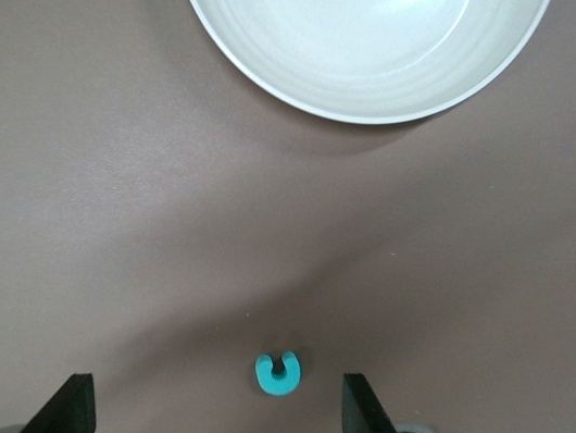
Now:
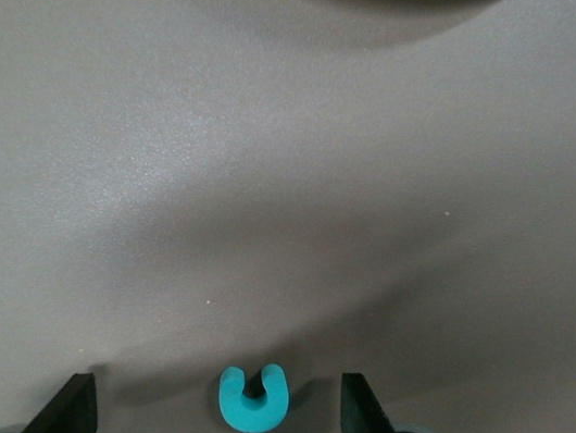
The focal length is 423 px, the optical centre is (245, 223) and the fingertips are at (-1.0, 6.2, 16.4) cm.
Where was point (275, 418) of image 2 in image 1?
[292, 385]
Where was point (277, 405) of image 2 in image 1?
[293, 377]
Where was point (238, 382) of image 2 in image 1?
[269, 364]
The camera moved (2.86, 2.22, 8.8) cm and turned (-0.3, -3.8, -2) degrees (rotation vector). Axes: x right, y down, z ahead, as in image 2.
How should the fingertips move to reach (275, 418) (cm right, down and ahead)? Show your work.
In image 1: (292, 385)
Lens distortion: small
With the camera's turn undone = (292, 385) rotated by (0.3, 3.8, 2) degrees = (315, 386)
Shift in x = 315 − 275 = 40 px
Pixels from centre = 315 − 245 = 70 px
Depth = (focal length × move right − pixels from centre × move ahead) ÷ shift = (423 × 2.86 − 70 × 8.8) ÷ 40 = (1209.78 − 616) ÷ 40 = 593.78 ÷ 40 = 14.8 cm
Right of the camera = (x − centre x) × depth ÷ focal length = (275 − 245) × 14.8 ÷ 423 = 1.0 cm
Down from the camera = (y − centre y) × depth ÷ focal length = (418 − 223) × 14.8 ÷ 423 = 6.8 cm
From the fingertips = (right, down, depth) − fingertips = (1.0, 6.8, 14.8) − (-1.0, 6.2, 16.4) = (2.0, 0.6, -1.6) cm
Between the fingers? maybe
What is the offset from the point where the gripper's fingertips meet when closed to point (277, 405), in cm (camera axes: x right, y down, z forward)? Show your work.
In image 1: (293, 377)
Lens distortion: small
With the camera's turn undone = (293, 377) rotated by (0.3, 3.8, 2) degrees = (316, 378)
Shift in x = 316 − 277 = 39 px
Pixels from centre = 316 − 245 = 71 px
Depth = (focal length × move right − pixels from centre × move ahead) ÷ shift = (423 × 2.86 − 71 × 8.8) ÷ 39 = (1209.78 − 624.8) ÷ 39 = 584.98 ÷ 39 = 15.0 cm
Right of the camera = (x − centre x) × depth ÷ focal length = (277 − 245) × 15.0 ÷ 423 = 1.1 cm
Down from the camera = (y − centre y) × depth ÷ focal length = (405 − 223) × 15.0 ÷ 423 = 6.5 cm
From the fingertips = (right, down, depth) − fingertips = (1.1, 6.5, 15.0) − (-1.0, 6.2, 16.4) = (2.1, 0.3, -1.4) cm
Between the fingers? maybe
